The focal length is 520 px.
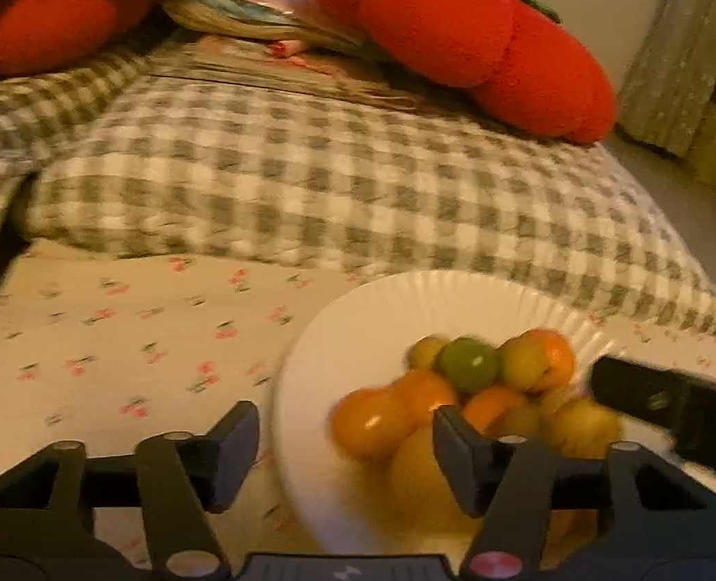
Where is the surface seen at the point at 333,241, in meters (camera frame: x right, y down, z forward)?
(-0.016, -0.032, 0.336)

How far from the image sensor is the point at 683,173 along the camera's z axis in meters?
1.96

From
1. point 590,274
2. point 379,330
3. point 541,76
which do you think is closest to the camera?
point 379,330

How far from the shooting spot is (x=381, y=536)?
19.0cm

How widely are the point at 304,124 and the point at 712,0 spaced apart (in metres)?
2.20

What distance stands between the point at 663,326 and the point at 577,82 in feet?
0.75

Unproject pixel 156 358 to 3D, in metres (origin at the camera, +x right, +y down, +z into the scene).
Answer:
(-0.110, 0.037, 0.265)

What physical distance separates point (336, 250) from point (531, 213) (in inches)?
5.75

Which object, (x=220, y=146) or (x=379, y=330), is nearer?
(x=379, y=330)

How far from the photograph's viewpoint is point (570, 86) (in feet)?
1.33

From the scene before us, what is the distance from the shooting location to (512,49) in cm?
38.2

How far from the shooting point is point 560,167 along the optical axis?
41.2 cm

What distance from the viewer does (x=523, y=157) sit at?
406mm

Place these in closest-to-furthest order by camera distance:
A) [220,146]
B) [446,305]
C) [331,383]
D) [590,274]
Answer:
1. [331,383]
2. [446,305]
3. [220,146]
4. [590,274]

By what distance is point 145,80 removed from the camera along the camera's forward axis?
0.41 m

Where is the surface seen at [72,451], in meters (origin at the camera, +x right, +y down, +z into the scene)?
(-0.056, 0.032, 0.086)

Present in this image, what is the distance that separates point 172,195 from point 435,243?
0.18 metres

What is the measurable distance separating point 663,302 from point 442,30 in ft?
0.94

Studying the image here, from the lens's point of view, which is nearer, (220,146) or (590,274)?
(220,146)

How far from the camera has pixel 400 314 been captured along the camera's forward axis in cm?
28.1

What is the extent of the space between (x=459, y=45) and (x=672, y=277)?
260 mm

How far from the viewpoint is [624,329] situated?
0.36 meters

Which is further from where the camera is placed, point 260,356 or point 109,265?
point 109,265
